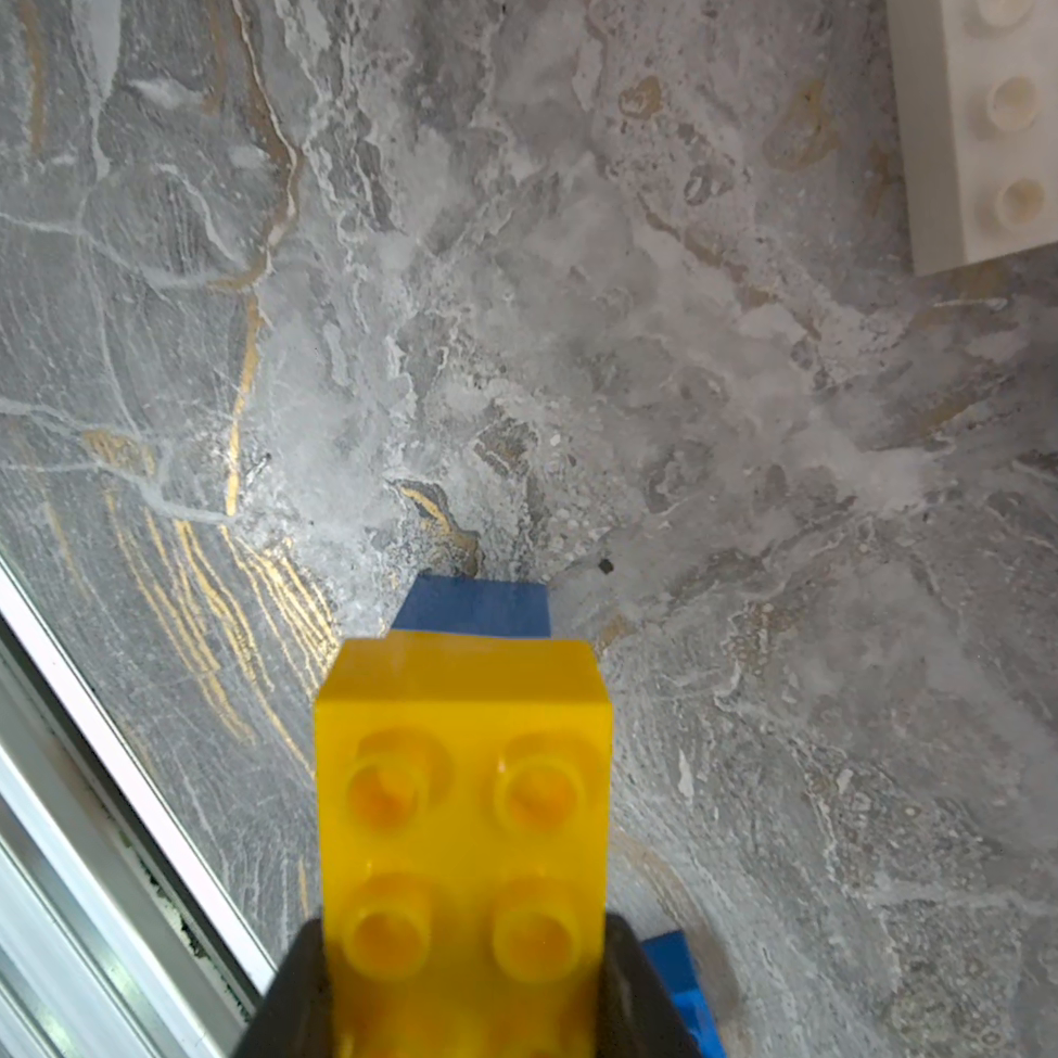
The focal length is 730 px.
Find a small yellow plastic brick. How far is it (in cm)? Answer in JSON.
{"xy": [462, 729], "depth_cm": 7.4}
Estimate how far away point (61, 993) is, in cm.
21.2
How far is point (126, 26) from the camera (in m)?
0.158
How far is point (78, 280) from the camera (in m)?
0.170
